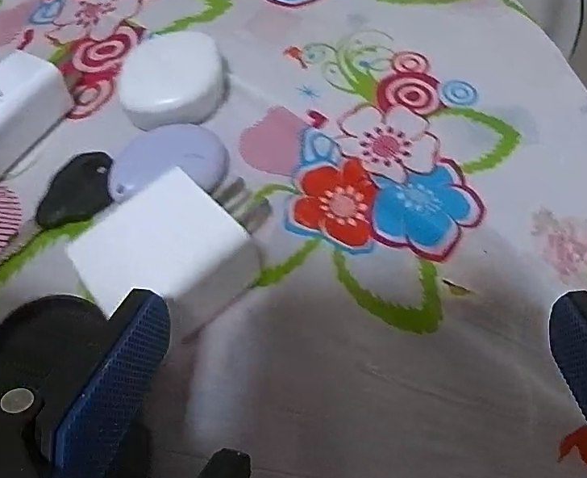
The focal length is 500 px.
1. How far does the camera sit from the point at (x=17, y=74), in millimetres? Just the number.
196
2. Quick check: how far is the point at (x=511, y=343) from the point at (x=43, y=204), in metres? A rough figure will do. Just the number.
0.17
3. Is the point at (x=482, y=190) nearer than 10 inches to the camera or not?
yes
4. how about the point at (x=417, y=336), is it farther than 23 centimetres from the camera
no
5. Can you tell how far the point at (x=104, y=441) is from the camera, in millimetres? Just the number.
83
